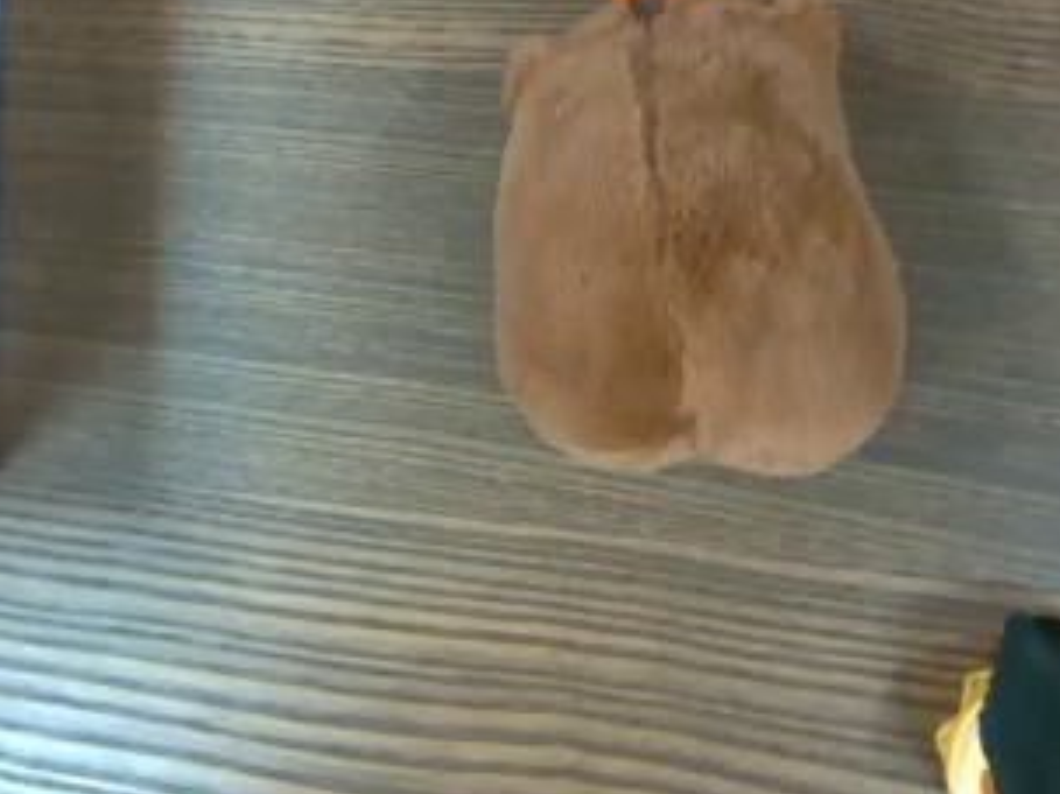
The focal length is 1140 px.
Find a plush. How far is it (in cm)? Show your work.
Location: (690, 246)
Edge pixels: (495, 223), (876, 223)
Size in the image = 876 - 495 = 381 px
Physical size ~ 7.5 cm
Distance = focal length * physical size / size in the image = 1140 * 7.5 / 381 = 22.4 cm
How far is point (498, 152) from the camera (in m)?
0.303
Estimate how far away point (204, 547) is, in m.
0.313
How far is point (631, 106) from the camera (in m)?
0.217
